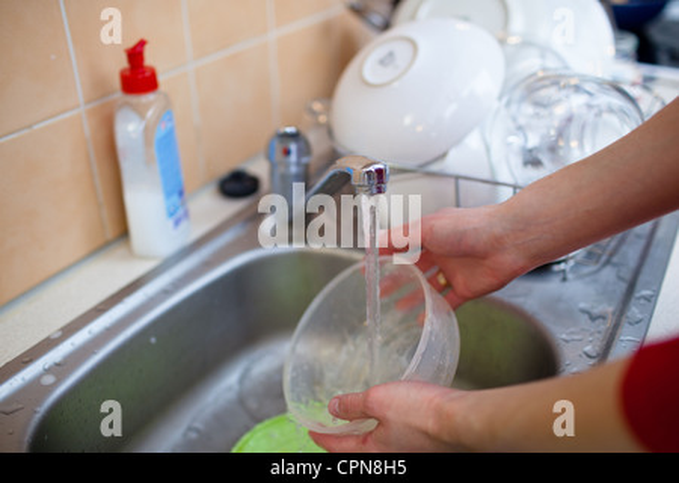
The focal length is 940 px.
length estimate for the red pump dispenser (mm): 46
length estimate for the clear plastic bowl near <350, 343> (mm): 179
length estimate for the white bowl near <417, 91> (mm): 186
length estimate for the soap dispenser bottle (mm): 208
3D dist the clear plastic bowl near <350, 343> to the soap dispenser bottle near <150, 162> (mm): 269
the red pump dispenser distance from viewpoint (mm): 881
